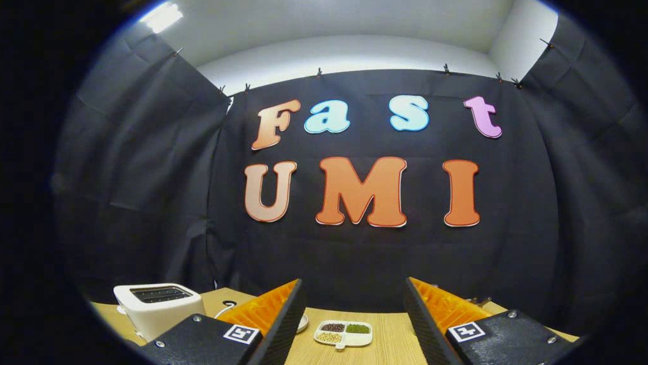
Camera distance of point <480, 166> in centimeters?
approx. 72.2 cm
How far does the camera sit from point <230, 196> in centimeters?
approx. 110.1 cm
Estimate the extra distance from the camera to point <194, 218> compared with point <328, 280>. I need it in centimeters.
approx. 23.4 cm
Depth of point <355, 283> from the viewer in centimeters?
approx. 72.7 cm
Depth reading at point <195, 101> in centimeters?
approx. 109.6 cm
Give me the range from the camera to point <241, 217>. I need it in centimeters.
approx. 104.0 cm
